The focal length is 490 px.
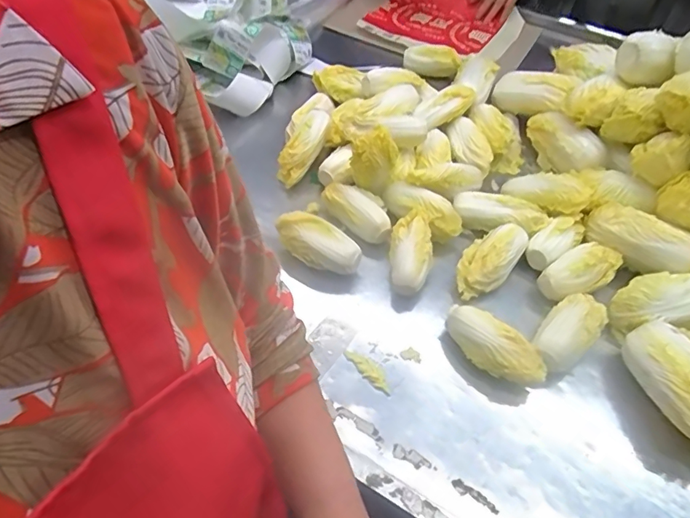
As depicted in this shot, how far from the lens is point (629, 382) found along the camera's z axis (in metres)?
0.550

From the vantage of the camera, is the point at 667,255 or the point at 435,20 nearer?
the point at 667,255

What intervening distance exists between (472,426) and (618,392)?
17.8 cm

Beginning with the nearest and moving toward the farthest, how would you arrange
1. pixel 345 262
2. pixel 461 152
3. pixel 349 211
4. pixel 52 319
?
pixel 52 319, pixel 345 262, pixel 349 211, pixel 461 152

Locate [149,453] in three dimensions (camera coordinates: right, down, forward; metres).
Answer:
(-0.080, 0.080, 0.202)

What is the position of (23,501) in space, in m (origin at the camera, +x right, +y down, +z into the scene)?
(-0.111, 0.084, 0.170)

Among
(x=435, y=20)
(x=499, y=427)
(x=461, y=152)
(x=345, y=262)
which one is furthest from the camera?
(x=435, y=20)

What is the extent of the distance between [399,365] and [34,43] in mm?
454

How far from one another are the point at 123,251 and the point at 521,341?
1.450ft

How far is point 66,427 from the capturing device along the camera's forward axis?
18.2 centimetres

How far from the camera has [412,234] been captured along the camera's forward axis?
60.5 cm

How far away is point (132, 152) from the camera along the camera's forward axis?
0.640ft

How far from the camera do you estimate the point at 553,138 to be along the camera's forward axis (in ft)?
2.433

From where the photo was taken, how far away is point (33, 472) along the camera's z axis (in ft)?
0.569

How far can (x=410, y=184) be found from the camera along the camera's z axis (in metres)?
0.659

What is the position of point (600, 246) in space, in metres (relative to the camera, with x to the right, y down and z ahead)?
(0.316, -0.016, 0.608)

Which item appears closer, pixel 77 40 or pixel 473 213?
pixel 77 40

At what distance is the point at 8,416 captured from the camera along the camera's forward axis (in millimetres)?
168

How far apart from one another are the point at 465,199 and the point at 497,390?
0.268 m

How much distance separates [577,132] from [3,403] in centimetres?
76.5

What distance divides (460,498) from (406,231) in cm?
30.4

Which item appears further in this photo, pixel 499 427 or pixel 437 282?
pixel 437 282

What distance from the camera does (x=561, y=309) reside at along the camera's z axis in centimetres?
56.8
